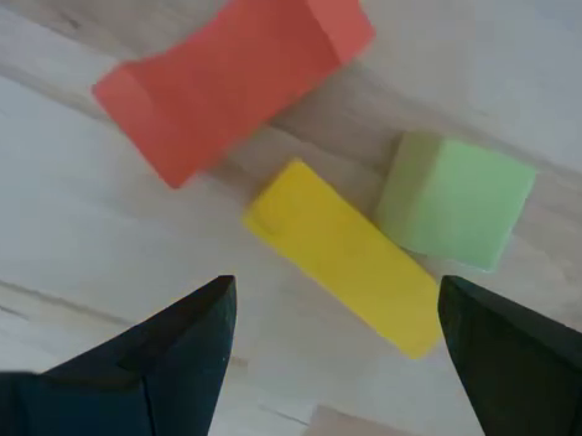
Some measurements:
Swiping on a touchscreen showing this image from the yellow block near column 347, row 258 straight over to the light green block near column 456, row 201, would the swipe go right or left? right
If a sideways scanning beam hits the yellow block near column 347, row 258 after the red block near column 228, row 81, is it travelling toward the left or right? right
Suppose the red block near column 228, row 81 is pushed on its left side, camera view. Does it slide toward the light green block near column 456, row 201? yes
